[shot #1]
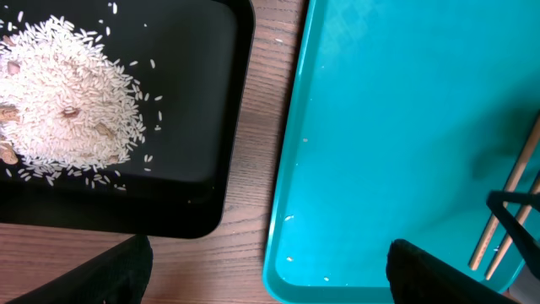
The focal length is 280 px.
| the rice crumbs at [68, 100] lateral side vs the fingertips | Left. |
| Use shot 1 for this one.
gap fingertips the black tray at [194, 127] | 15.2 centimeters. |
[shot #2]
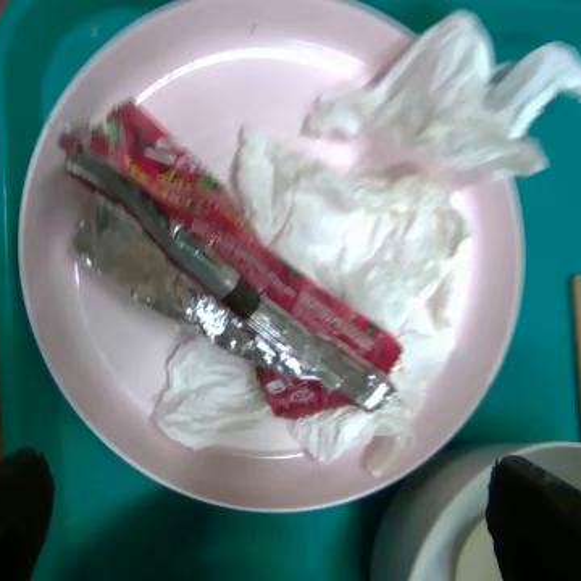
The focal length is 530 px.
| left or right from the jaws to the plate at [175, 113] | Left. |
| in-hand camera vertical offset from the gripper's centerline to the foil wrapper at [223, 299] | 0.4 centimeters up. |
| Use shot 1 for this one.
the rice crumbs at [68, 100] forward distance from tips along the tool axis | 12.1 centimeters. |
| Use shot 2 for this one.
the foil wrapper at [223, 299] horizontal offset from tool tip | 1.3 centimeters left. |
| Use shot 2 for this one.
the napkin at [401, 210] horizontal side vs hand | Right. |
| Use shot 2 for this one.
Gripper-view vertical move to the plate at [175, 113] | Up. |
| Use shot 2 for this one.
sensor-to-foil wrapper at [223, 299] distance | 15.0 centimeters. |
